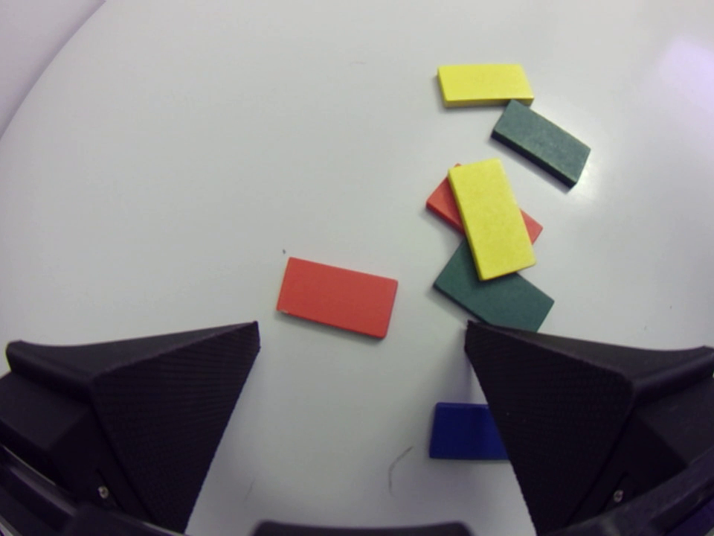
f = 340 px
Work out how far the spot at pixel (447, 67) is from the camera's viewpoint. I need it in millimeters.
128 millimeters.
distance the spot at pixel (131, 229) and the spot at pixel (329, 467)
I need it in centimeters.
14.9 centimeters.
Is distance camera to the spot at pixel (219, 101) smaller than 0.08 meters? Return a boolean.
False
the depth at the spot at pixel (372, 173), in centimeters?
13.2 centimeters.
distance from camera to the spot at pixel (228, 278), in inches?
5.3 inches.
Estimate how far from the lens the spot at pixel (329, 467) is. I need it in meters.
0.115 meters.
